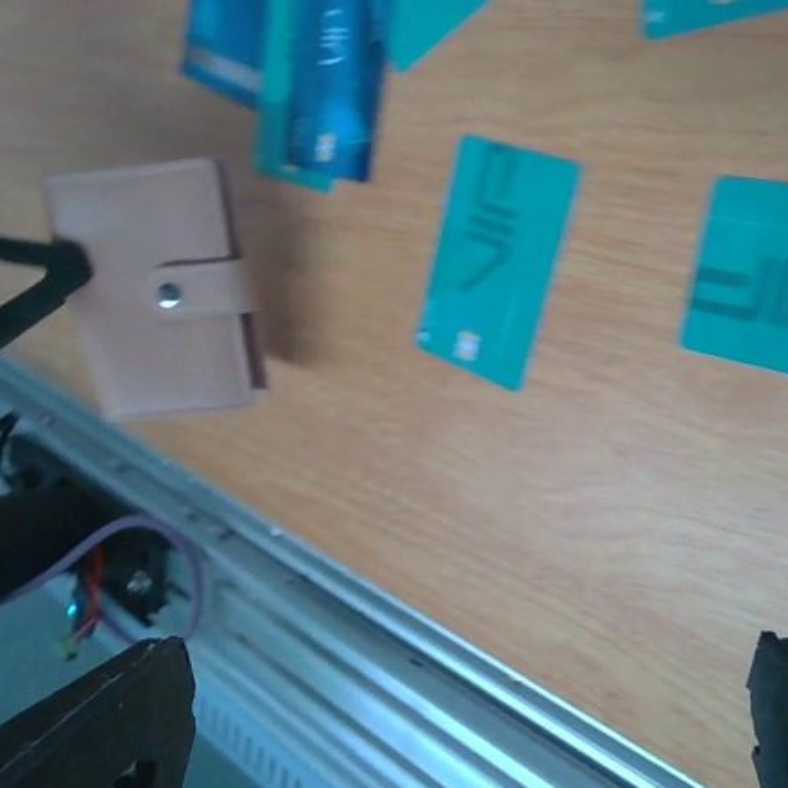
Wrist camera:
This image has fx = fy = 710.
Which direction, left or right as seen in the image, should the blue VIP card at pixel (341,45) be nudged to get it closer to the large teal card marked VIP at pixel (509,205)?
right
Suppose a detector swapped the horizontal pixel positions of the blue VIP card at pixel (341,45) and the large teal card marked VIP at pixel (509,205), with x growing rightward. Would the x-value it gives the large teal card marked VIP at pixel (509,205) be too large or too small?
too small
Is the strip of image to the left of the tan card holder at pixel (167,305) wider than the strip to its right?
no
